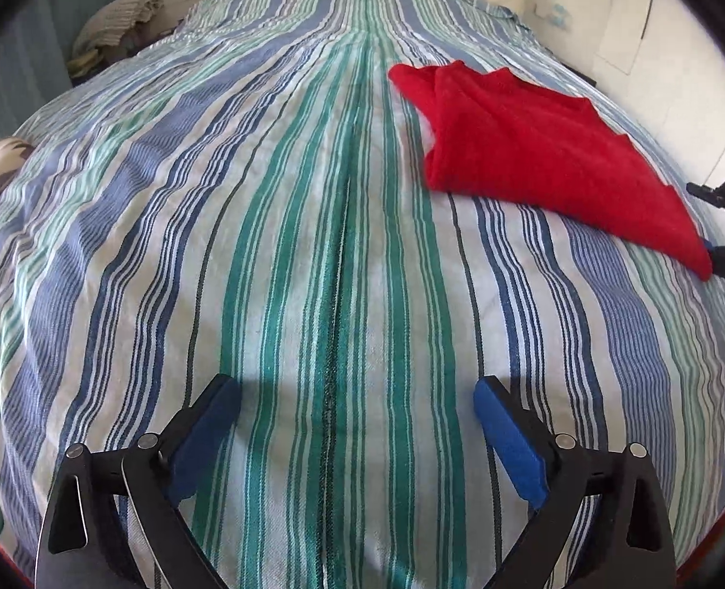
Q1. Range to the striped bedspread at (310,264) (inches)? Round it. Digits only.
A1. 5

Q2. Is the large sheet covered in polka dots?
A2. No, it has stripes.

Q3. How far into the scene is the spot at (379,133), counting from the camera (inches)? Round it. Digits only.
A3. 7

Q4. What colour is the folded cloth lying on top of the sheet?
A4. The folded cloth is red.

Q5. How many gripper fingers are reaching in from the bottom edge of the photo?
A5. There are two gripper fingers at the bottom edge.

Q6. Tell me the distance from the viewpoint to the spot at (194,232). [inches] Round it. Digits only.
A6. 5

